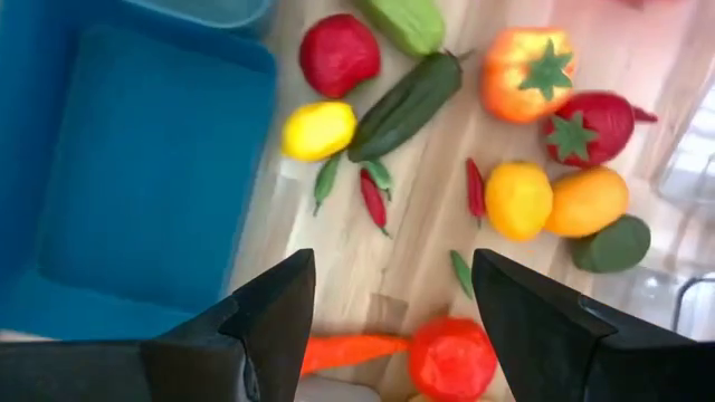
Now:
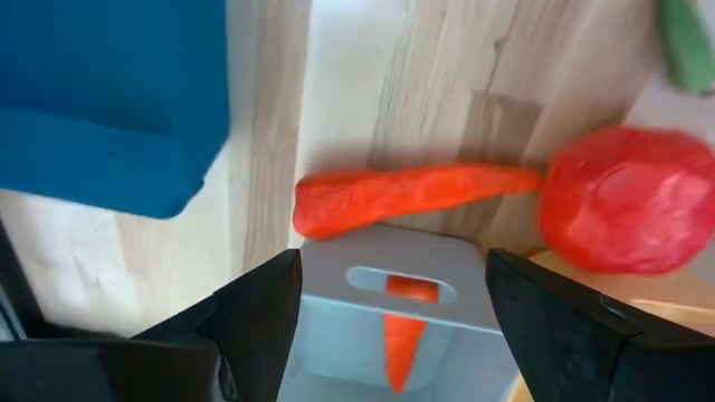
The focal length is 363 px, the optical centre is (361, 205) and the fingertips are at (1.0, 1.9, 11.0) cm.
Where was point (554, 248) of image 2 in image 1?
[418, 388]
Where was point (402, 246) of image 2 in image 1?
[328, 390]
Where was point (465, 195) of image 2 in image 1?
[367, 355]
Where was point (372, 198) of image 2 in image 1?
[313, 355]
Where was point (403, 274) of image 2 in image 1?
out of view
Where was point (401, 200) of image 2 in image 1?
[330, 357]
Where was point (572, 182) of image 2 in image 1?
[422, 346]
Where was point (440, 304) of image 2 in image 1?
out of view
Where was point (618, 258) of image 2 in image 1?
[448, 390]
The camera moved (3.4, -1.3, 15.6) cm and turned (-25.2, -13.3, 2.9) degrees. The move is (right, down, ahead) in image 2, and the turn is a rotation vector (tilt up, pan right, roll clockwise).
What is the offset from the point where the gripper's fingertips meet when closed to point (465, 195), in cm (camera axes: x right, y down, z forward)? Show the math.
Match in image 1: (367, 355)
Lens distortion: small, but the shift is too small to rely on once the turn is undone
Estimated depth ≈ 20.6 cm
Right of the camera = (x - centre x) · depth / focal length = (465 - 361) · 20.6 / 363 = 5.9 cm
Down from the camera = (y - centre y) · depth / focal length = (195 - 205) · 20.6 / 363 = -0.6 cm
Offset = (right, down, depth) - fingertips = (5.9, -0.6, 20.6) - (1.0, 1.9, 11.0) = (4.9, -2.5, 9.6) cm
Between the fingers? no
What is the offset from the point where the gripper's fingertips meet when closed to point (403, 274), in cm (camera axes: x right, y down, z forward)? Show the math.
Match in image 1: out of view, so can't triangulate
Estimated depth ≈ 20.2 cm
Right of the camera = (x - centre x) · depth / focal length = (403 - 361) · 20.2 / 363 = 2.3 cm
Down from the camera = (y - centre y) · depth / focal length = (274 - 205) · 20.2 / 363 = 3.8 cm
Offset = (right, down, depth) - fingertips = (2.3, 3.8, 20.2) - (1.0, 1.9, 11.0) = (1.3, 1.9, 9.2) cm
Between the fingers? no
